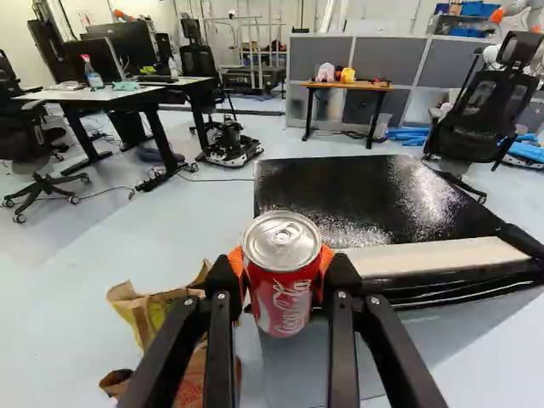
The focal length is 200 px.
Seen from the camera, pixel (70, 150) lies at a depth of 2.70 metres.
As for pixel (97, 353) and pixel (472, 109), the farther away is pixel (472, 109).
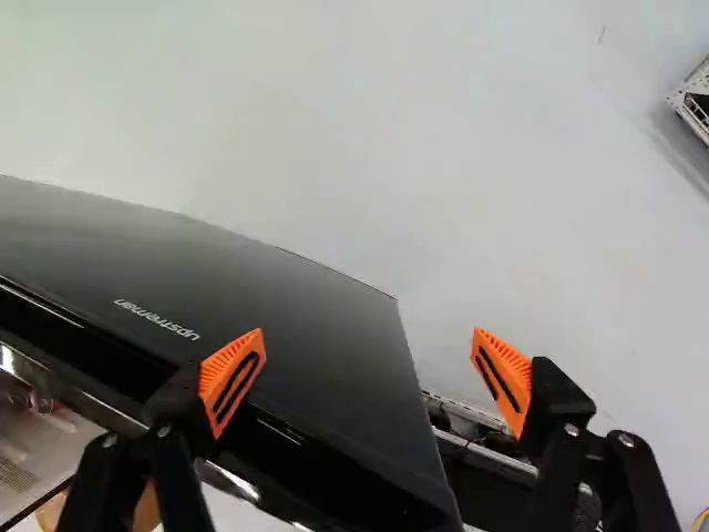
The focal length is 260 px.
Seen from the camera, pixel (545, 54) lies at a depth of 0.84 metres.
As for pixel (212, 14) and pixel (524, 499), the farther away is pixel (212, 14).
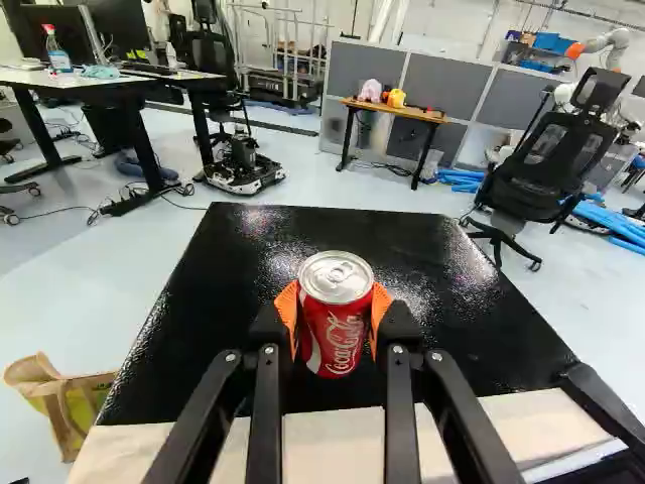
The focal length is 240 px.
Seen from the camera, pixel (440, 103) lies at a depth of 2.58 metres.
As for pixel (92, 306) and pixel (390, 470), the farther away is pixel (92, 306).
